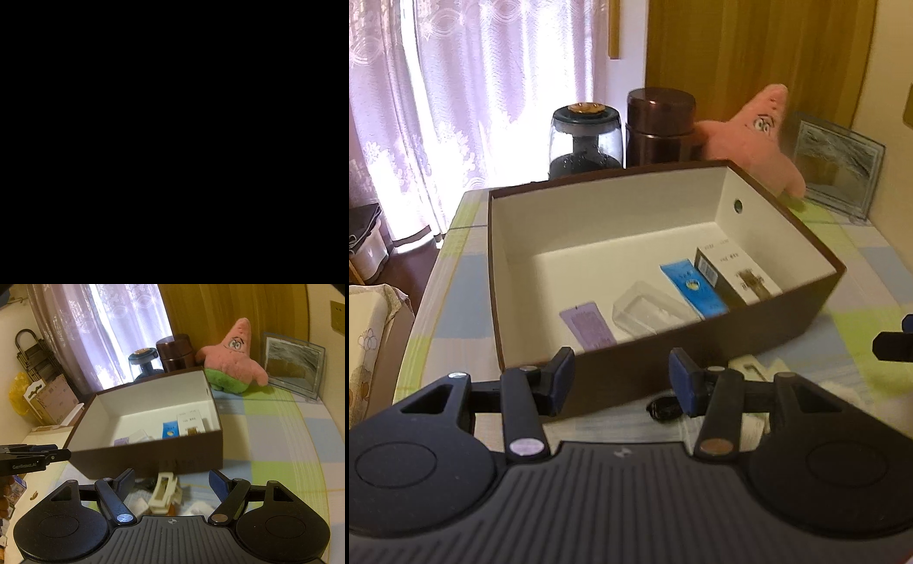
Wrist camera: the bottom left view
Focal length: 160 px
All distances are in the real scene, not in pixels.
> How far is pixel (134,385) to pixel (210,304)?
Roughly 0.361 m.
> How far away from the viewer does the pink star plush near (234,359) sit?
Roughly 0.397 m.
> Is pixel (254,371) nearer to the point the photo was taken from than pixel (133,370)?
Yes.
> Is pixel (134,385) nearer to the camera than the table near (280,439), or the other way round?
The table near (280,439).
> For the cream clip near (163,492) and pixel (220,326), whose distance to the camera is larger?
Pixel (220,326).
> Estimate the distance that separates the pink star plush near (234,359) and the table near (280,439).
Roughly 0.249 m.
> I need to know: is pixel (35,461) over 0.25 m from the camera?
No.
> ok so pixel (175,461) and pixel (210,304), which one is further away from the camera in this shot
Pixel (210,304).
